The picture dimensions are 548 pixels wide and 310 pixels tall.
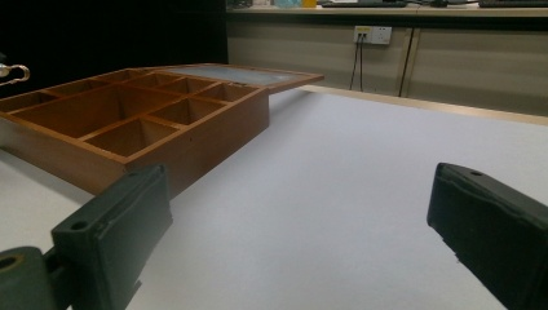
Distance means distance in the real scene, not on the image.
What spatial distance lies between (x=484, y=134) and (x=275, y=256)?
0.289 metres

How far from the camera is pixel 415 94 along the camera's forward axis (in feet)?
4.682

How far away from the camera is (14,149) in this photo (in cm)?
28.8

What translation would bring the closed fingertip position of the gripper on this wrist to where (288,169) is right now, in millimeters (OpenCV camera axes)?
(6, 8, 155)

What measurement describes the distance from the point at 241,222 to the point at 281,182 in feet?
0.191

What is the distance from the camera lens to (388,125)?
344mm

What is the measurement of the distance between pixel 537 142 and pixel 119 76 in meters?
0.536

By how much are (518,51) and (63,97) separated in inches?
61.06

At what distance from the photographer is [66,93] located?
35.9 centimetres

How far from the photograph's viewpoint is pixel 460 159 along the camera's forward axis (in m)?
0.276

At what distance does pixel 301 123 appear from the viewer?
1.169 feet

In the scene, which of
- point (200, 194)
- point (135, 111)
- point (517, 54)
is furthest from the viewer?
point (517, 54)

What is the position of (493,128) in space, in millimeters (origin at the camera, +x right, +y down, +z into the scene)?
(260, -31, 330)

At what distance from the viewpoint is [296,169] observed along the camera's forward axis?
26.7 cm

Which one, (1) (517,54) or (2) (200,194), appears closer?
(2) (200,194)

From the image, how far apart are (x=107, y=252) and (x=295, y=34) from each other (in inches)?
68.47

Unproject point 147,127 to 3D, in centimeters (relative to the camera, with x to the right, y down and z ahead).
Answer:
(-11.5, -2.5, 25.6)

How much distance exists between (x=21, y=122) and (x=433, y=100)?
5.105ft

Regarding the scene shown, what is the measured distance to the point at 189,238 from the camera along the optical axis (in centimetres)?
19.5

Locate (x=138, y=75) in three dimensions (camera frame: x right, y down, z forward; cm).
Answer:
(-20.4, -12.0, 42.4)

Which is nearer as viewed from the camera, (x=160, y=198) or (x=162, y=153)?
(x=160, y=198)

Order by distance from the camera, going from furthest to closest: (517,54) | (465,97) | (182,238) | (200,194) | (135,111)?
(465,97)
(517,54)
(135,111)
(200,194)
(182,238)

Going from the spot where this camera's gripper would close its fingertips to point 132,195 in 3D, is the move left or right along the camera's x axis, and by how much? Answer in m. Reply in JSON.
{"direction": "left", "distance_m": 0.043}

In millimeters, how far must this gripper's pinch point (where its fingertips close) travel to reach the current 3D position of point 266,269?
88

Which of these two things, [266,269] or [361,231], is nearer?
[266,269]

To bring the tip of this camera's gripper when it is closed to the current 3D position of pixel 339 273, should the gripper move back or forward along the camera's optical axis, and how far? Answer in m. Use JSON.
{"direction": "forward", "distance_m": 0.055}

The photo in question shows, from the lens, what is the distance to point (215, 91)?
0.343 meters
